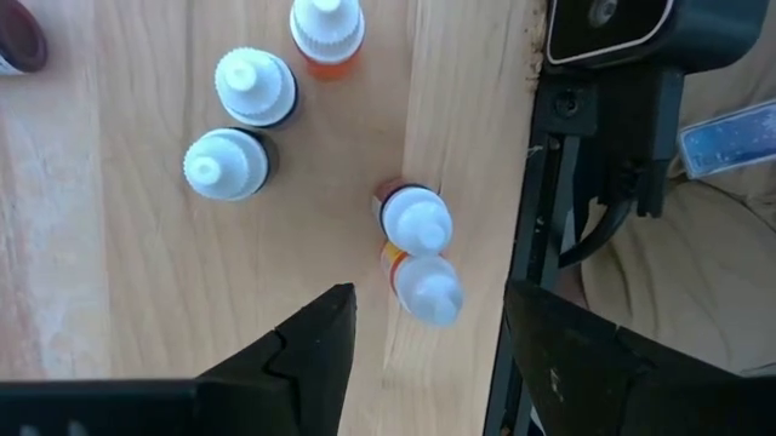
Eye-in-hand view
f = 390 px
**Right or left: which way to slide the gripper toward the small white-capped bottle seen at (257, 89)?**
Horizontally, the small white-capped bottle seen at (257, 89) is offset from the gripper to the left.

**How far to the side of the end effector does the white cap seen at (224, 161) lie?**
Measured left/right from the fingertips, the white cap seen at (224, 161) sits 0.05 metres left.

